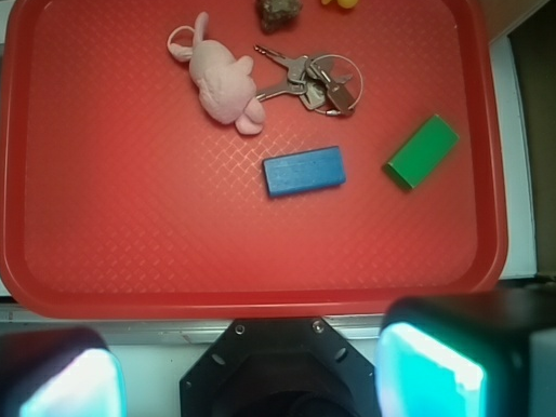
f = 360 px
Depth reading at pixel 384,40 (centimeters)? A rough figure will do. Around 31 centimetres
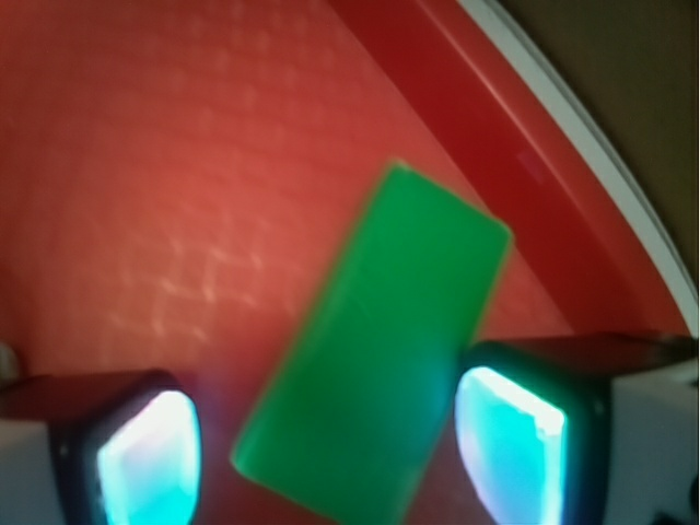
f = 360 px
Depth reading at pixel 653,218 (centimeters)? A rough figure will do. Around 11 centimetres
